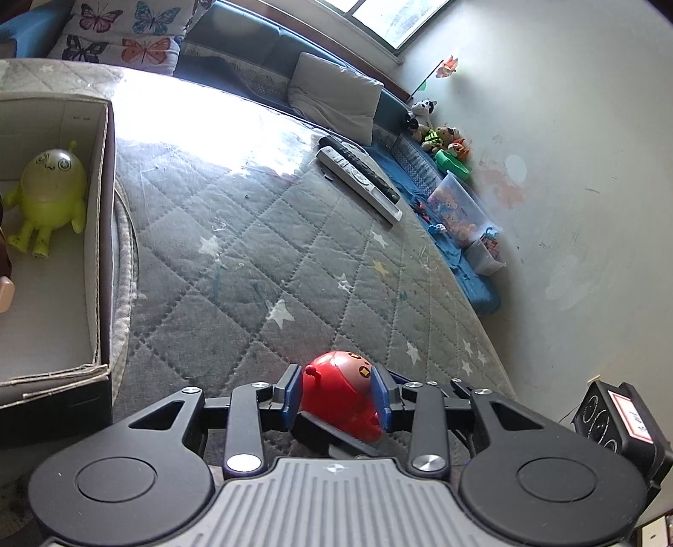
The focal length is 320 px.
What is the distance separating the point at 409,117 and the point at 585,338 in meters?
1.90

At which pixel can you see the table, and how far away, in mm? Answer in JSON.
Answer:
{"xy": [258, 235], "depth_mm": 262}

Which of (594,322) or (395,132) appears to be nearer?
(594,322)

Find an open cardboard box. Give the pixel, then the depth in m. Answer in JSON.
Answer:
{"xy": [103, 235], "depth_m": 0.095}

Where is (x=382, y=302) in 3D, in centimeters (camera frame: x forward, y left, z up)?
(31.6, -4.7, -2.9)

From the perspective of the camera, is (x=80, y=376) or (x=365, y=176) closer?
(x=80, y=376)

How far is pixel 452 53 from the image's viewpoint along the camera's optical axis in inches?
79.27

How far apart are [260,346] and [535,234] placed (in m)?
1.94

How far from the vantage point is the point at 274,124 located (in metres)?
0.44

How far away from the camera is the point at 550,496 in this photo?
0.04 metres

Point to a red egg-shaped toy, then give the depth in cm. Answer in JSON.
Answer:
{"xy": [343, 392], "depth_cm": 15.1}

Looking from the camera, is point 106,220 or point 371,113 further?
point 371,113

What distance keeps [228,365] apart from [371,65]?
8.844 feet

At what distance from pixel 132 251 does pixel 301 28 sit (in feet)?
7.32

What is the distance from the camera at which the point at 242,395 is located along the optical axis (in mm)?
93

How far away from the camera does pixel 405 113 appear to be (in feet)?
6.87

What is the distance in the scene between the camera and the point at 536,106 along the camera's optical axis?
5.194 feet

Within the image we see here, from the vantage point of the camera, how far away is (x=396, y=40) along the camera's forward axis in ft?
7.67

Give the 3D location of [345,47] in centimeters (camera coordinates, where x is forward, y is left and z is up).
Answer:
(204.8, -6.7, 180.8)

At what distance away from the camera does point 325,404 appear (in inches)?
5.94

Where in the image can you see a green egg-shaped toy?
(50, 192)
